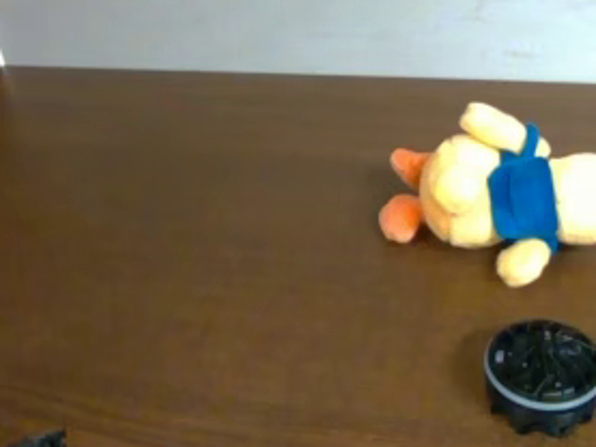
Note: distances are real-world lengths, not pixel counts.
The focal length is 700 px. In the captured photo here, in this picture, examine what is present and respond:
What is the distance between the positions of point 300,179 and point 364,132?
79 millimetres

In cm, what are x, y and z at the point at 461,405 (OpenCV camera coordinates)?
(7.4, 8.2, 30.7)

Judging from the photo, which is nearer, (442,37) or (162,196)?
(162,196)

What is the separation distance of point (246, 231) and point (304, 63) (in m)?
0.248

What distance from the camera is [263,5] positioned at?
619 millimetres

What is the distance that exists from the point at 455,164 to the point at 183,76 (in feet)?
1.226

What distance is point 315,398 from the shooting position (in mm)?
323

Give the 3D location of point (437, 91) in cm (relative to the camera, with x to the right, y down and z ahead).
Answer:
(11.9, -11.2, 58.0)

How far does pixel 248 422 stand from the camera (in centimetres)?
31.7

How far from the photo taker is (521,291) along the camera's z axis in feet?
1.187

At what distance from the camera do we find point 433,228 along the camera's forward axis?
39.0cm

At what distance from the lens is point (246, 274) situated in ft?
1.339

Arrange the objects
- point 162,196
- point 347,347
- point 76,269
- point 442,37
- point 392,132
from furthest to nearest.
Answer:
point 442,37 → point 392,132 → point 162,196 → point 76,269 → point 347,347

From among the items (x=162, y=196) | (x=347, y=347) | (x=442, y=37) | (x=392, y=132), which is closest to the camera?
(x=347, y=347)

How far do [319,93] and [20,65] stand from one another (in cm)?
32.4

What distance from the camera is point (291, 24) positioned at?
0.621 metres

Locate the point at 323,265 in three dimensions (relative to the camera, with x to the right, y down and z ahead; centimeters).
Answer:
(1.6, 2.4, 40.6)

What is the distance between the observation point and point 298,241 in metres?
0.428

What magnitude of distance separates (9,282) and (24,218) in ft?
0.242

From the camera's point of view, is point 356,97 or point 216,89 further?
point 216,89

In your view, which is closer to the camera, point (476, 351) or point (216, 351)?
point (476, 351)

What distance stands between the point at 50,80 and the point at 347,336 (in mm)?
470

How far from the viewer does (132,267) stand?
1.410 feet
